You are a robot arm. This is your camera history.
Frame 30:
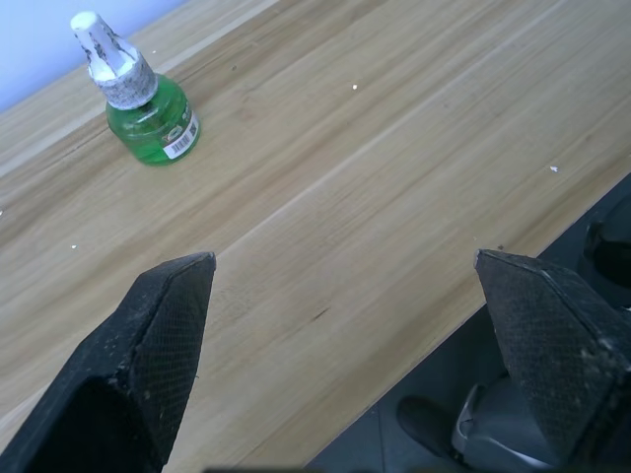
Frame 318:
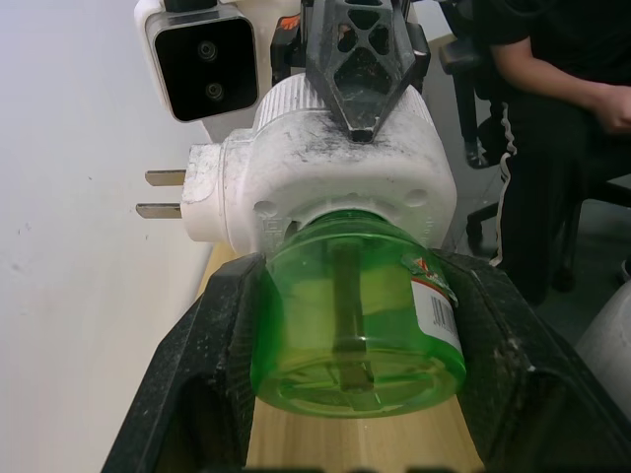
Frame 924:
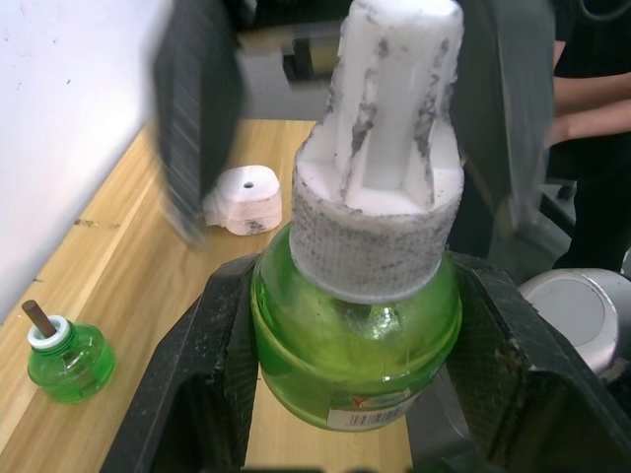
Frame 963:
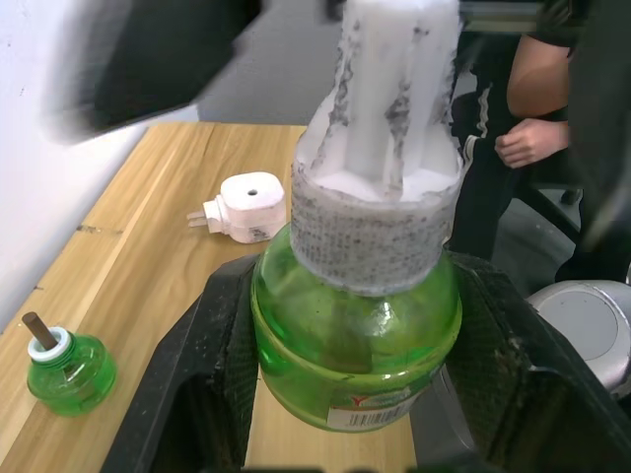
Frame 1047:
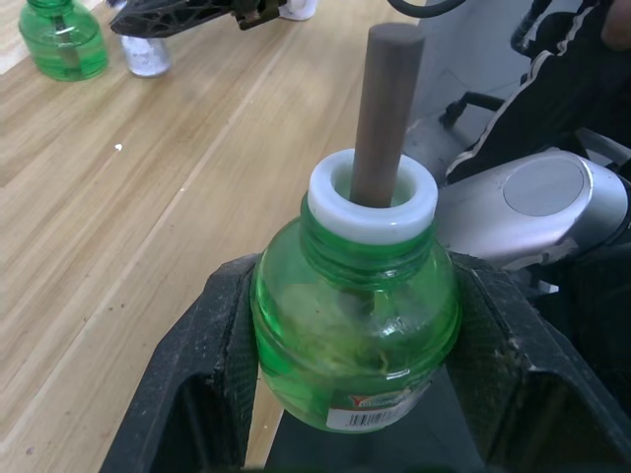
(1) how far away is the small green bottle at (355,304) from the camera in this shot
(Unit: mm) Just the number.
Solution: 68
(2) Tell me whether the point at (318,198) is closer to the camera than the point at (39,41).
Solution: Yes.
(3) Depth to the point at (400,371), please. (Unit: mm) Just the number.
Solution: 69
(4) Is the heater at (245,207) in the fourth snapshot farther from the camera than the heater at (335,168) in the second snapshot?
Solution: Yes.
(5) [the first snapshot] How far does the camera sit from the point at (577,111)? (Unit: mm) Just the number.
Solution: 211
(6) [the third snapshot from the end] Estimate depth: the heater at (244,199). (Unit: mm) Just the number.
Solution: 336
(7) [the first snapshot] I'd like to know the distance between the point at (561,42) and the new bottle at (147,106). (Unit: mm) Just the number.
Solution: 248
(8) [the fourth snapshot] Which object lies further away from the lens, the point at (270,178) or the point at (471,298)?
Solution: point at (270,178)
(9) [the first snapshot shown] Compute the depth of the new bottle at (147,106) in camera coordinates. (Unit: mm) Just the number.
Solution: 215
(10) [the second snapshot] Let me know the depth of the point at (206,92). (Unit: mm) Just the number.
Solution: 159
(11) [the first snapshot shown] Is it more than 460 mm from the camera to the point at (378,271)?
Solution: No.
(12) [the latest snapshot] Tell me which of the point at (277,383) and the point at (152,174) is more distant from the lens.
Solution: point at (152,174)
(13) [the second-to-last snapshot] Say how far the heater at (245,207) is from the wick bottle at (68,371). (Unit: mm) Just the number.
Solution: 171
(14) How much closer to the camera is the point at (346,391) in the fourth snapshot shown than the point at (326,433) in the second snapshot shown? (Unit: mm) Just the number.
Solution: 216
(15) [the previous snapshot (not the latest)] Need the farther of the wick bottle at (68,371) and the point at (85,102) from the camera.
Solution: wick bottle at (68,371)
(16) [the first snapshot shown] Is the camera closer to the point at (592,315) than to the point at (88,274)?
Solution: Yes.
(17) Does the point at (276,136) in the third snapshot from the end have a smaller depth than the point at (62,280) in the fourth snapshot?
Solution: No.
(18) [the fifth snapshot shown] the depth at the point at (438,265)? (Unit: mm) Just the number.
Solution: 76
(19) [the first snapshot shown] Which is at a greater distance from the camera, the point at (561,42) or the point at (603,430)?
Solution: point at (561,42)
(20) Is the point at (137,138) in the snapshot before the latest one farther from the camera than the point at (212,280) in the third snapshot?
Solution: Yes.
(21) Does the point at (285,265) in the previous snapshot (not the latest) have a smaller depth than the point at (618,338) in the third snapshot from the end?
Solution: Yes.
